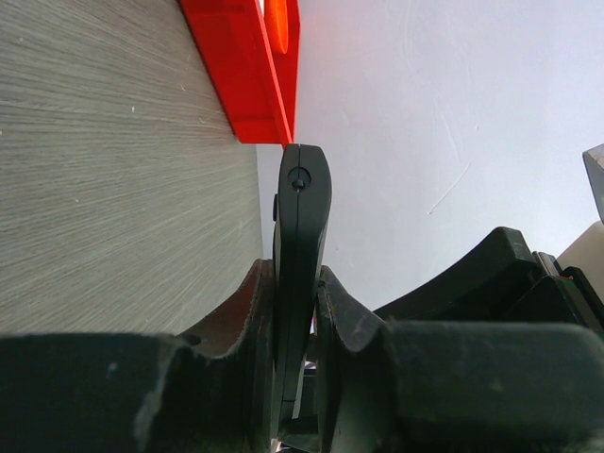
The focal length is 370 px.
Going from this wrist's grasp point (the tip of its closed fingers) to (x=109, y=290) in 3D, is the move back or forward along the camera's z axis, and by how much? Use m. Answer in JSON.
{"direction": "forward", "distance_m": 0.087}

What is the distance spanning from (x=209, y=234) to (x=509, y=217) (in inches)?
21.33

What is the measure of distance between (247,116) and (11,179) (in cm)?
32.3

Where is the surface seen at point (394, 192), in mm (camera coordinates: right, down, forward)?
(169, -67, 682)

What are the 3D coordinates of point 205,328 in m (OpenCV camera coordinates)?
(-0.022, 0.022, 0.081)

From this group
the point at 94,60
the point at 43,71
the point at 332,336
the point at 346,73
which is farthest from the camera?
the point at 346,73

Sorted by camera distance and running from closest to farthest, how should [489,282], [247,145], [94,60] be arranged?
1. [489,282]
2. [94,60]
3. [247,145]

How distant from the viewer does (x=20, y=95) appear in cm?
17.3

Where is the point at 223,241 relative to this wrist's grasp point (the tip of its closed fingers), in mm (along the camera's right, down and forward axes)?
(-95, -3, 308)

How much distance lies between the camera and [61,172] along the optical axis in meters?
0.198

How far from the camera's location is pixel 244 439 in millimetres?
68

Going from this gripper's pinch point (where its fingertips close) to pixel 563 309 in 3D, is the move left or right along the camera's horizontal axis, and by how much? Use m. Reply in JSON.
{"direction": "right", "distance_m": 0.095}

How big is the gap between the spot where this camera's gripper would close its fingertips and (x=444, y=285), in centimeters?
7.0

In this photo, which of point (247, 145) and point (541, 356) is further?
point (247, 145)

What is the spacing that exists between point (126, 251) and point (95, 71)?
11.7 cm

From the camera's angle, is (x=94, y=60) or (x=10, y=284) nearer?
(x=10, y=284)

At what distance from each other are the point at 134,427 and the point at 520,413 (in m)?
0.031

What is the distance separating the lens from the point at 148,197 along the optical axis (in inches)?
11.26

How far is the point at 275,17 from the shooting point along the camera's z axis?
1.691 ft

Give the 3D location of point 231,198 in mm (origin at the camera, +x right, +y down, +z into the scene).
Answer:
(-94, -39, 492)

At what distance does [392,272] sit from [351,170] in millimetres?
212

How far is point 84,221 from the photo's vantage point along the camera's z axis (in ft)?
0.705

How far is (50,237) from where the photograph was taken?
0.622ft

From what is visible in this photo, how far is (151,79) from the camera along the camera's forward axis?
0.961 ft

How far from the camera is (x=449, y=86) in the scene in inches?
24.83

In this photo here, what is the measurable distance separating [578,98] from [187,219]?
2.151 ft

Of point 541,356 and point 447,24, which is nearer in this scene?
point 541,356
